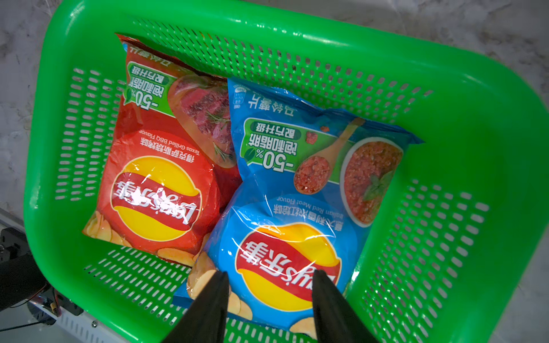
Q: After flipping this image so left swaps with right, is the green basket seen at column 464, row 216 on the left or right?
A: left
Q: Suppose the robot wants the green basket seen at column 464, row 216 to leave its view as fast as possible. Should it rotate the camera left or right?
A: left
